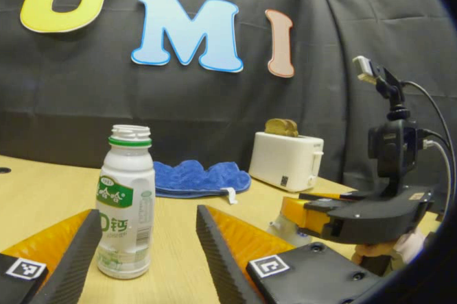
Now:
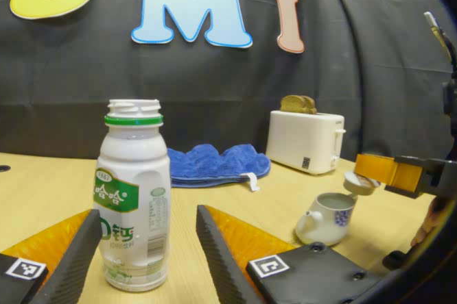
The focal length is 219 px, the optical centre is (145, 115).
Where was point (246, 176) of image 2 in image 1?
[226, 191]
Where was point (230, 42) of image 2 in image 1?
[222, 67]
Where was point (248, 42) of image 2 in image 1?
[238, 67]
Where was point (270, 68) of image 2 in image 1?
[259, 92]
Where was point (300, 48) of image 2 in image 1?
[289, 73]
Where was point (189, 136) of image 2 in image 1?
[178, 151]
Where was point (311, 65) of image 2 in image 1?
[300, 89]
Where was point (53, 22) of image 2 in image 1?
[60, 37]
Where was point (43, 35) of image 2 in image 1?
[50, 48]
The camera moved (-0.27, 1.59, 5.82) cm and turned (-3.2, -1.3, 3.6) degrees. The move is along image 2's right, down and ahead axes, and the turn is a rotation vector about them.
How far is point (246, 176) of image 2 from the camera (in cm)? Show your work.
In image 1: (226, 191)
Lens distortion: too large to triangulate
Estimated depth ≈ 43.6 cm
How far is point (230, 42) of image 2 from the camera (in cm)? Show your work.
In image 1: (222, 67)
Lens distortion: too large to triangulate
Estimated depth ≈ 61.4 cm
